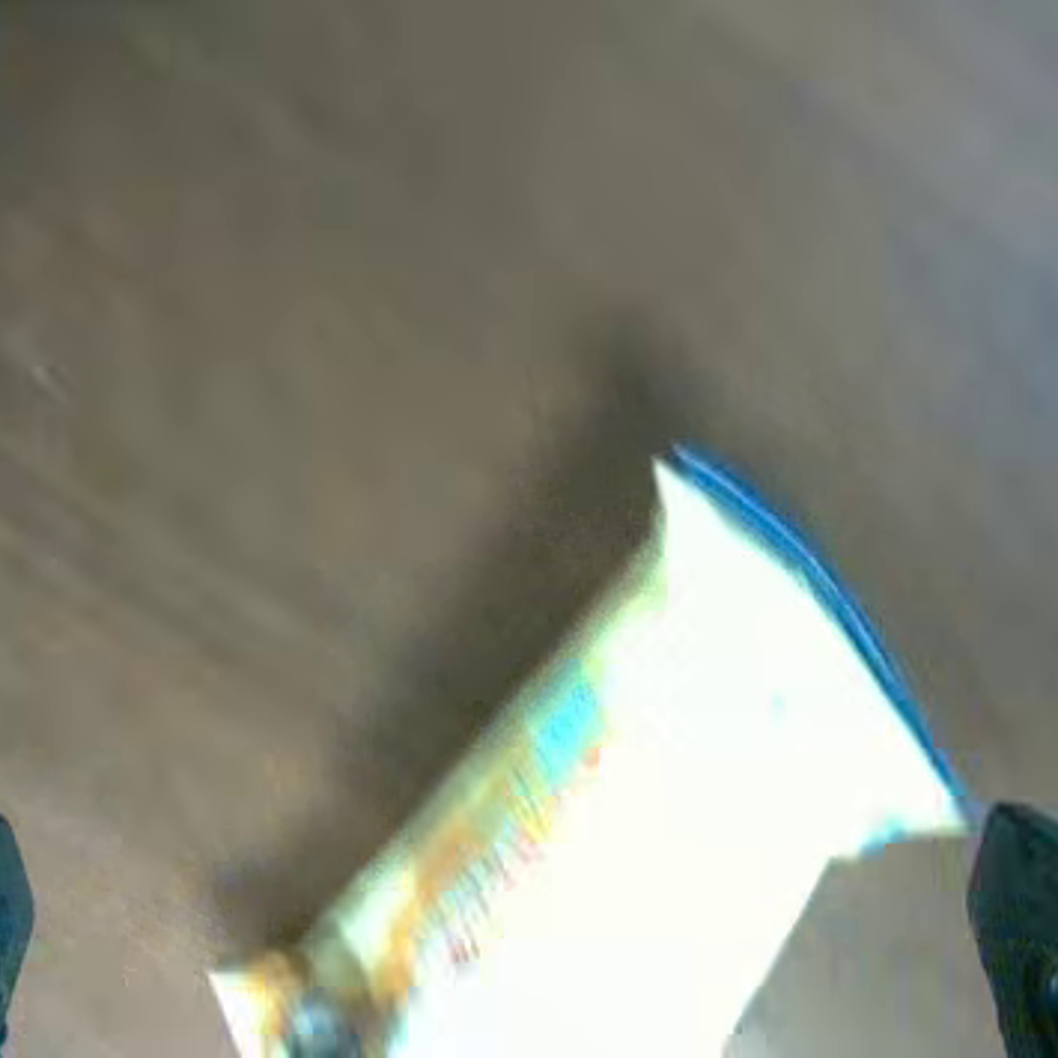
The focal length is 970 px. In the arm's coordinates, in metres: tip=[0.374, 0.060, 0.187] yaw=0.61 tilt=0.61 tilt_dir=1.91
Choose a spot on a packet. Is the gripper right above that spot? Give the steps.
Packet: pixel (654, 776)
Spot straight below the gripper: (380, 720)
Offset right in the image ≈ 0.072 m
Offset up in the image ≈ -0.012 m
Image right, in the arm's axes = (cos(yaw), sin(yaw)) = (cos(0.61), sin(0.61)) = (0.820, 0.573)
Image up, in the arm's axes = (-sin(yaw), cos(yaw)) = (-0.573, 0.820)
Move = offset right * image right + offset up * image up = 0.072 * (0.820, 0.573) + (-0.012) * (-0.573, 0.820) = (0.066, 0.031) m
Target = tip + move = (0.374, 0.060) + (0.066, 0.031) = (0.440, 0.091) m
Distance to move = sqrt(0.066^2 + 0.031^2) = 0.073 m
Lined up (within 0.02 m)? 0.073 >= 0.02, so no
